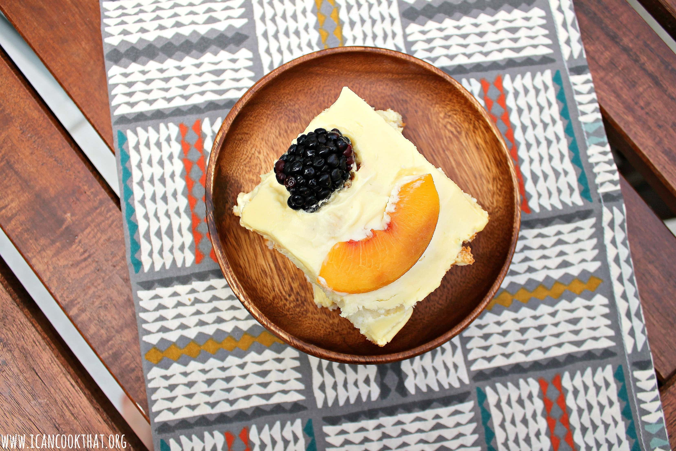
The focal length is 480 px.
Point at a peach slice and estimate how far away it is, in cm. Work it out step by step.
Pixel: (386, 243)
Edges: (334, 290), (438, 195)
Size in pixels = √((438 − 334)² + (290 − 195)²) = 141 px
True size ≈ 5.5 cm
Distance from the camera = focal length × true size ÷ size in pixels = 480 × 5.5 ÷ 141 = 18.7 cm
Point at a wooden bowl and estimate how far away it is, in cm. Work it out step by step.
Pixel: (424, 128)
Edges: (208, 182), (516, 206)
Size in pixels = √((516 − 208)² + (206 − 182)²) = 309 px
True size ≈ 14.6 cm
Distance from the camera = focal length × true size ÷ size in pixels = 480 × 14.6 ÷ 309 = 22.7 cm
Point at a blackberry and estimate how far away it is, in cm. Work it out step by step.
Pixel: (316, 168)
Edges: (286, 204), (345, 136)
Size in pixels = √((345 − 286)² + (204 − 136)²) = 90 px
True size ≈ 3.5 cm
Distance from the camera = focal length × true size ÷ size in pixels = 480 × 3.5 ÷ 90 = 18.7 cm
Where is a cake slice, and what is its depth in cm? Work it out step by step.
Pixel: (363, 217)
Edges: (294, 140), (430, 292)
Size in pixels = √((430 − 294)² + (292 − 140)²) = 204 px
True size ≈ 8.4 cm
Distance from the camera = focal length × true size ÷ size in pixels = 480 × 8.4 ÷ 204 = 19.8 cm
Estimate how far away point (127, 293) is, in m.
0.257
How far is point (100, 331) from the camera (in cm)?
25.5
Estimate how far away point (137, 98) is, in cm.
25.8
